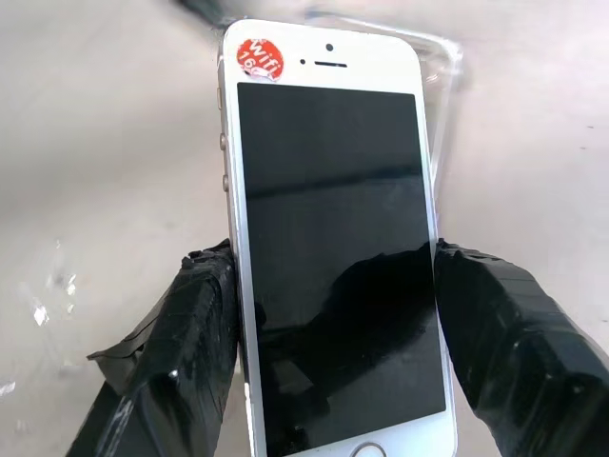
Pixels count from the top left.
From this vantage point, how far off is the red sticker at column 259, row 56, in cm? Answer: 9.4 centimeters
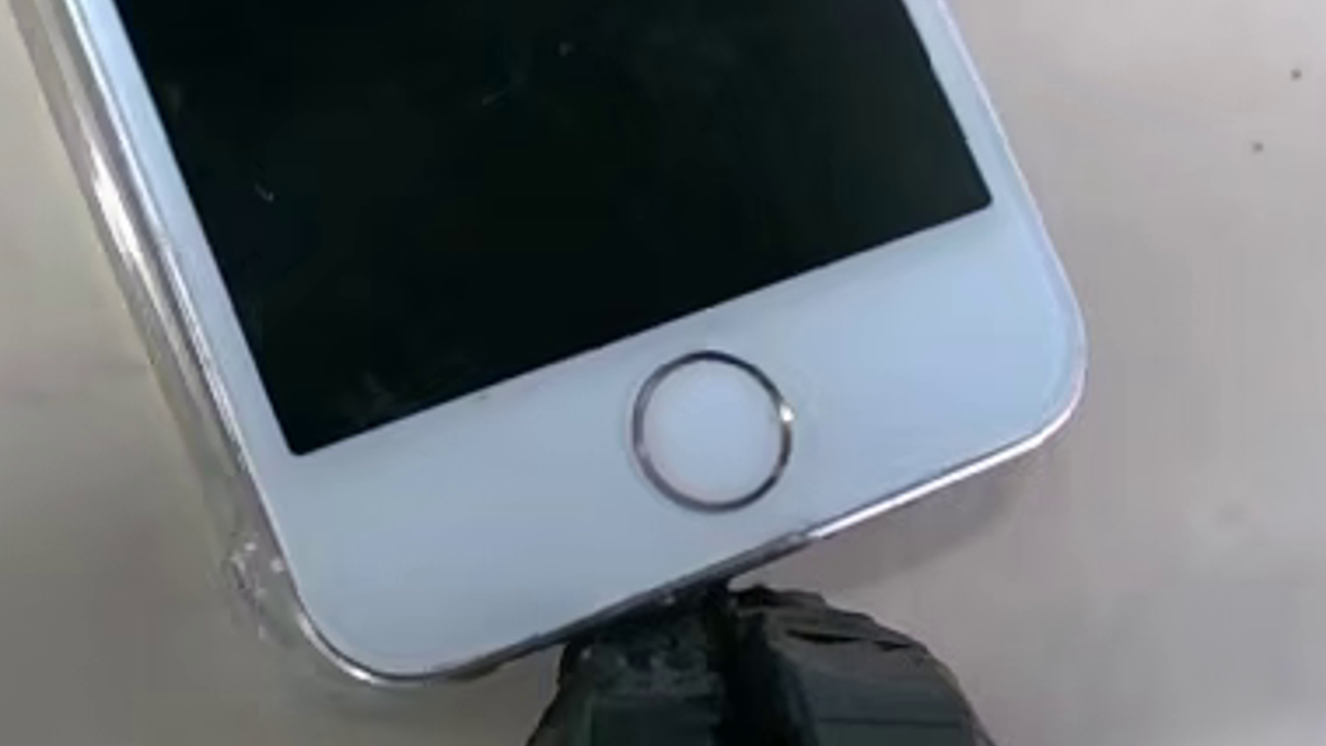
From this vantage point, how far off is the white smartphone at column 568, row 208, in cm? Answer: 9.3 centimeters
